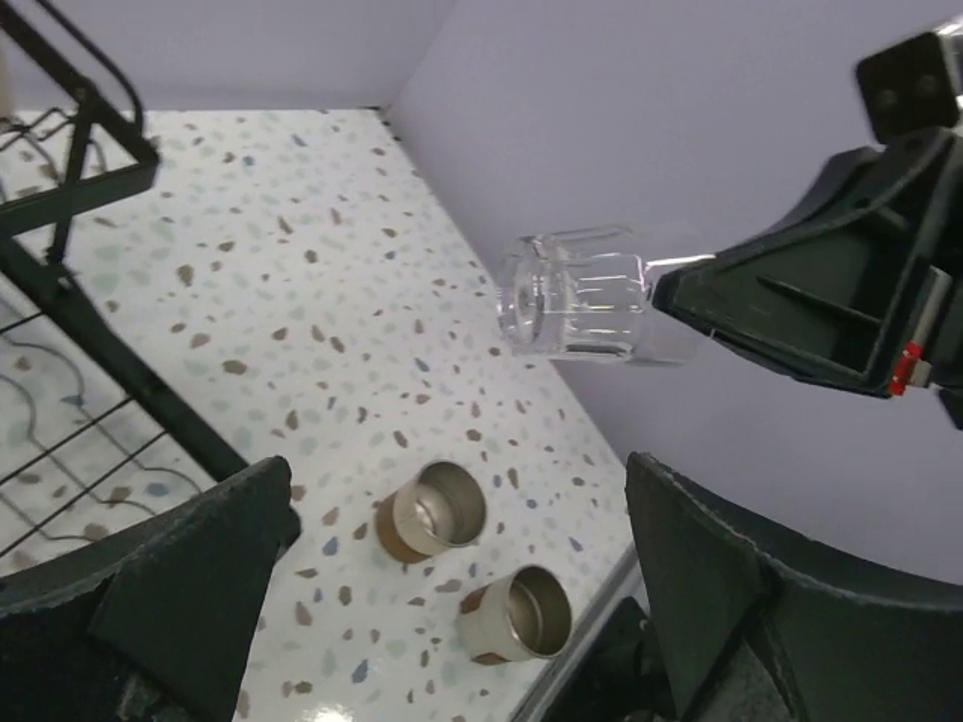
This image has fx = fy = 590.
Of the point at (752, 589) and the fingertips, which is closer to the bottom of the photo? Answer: the point at (752, 589)
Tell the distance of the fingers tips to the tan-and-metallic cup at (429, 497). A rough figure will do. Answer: 433 millimetres
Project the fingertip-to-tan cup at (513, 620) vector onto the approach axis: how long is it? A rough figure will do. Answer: 101 millimetres
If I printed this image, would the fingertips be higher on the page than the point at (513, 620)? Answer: yes
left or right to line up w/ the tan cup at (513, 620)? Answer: right
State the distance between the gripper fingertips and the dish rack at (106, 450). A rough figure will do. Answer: 403 millimetres
